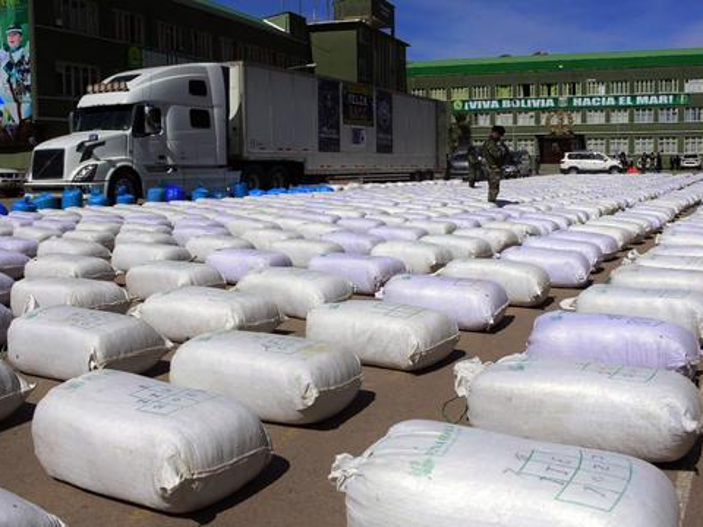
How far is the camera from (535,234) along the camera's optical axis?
9969 millimetres

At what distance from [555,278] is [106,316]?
4.31m

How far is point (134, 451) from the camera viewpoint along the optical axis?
2.80 metres

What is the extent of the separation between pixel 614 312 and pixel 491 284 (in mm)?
926

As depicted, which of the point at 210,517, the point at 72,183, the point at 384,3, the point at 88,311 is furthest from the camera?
the point at 384,3

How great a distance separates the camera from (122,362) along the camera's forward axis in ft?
13.8

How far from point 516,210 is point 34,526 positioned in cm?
1081

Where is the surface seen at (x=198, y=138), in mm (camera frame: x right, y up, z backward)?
(-3681, 3011, -18860)

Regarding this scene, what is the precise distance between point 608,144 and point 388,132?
53.4 meters

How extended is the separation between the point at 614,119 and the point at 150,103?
66830 millimetres

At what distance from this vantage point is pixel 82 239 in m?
9.00

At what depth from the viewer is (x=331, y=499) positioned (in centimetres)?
307

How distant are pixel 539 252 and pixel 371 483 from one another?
5327 mm

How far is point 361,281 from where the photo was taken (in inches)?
264

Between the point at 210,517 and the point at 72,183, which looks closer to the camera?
the point at 210,517

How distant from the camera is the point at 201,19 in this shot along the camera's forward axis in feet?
137

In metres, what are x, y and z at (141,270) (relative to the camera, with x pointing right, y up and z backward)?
(-1.75, -0.05, -6.54)

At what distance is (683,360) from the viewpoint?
4.05 meters

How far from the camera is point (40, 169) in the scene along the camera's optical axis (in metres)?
17.2

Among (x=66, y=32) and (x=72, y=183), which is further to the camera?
(x=66, y=32)

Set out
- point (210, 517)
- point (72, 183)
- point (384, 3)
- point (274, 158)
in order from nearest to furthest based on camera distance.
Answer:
point (210, 517)
point (72, 183)
point (274, 158)
point (384, 3)

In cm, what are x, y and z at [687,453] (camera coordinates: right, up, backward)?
(143, -81, -336)

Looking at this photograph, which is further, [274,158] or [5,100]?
[5,100]
